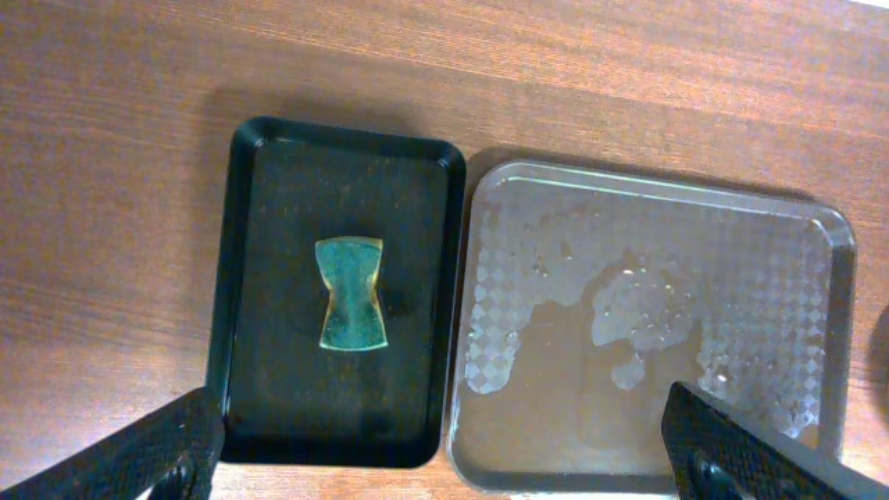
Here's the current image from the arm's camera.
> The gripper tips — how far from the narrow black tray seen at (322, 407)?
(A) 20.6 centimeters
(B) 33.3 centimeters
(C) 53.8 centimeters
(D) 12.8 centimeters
B
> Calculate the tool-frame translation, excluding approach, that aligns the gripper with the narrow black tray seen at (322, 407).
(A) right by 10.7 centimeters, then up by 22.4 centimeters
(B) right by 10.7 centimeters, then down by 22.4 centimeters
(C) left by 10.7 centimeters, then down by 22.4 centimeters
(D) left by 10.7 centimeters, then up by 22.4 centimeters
C
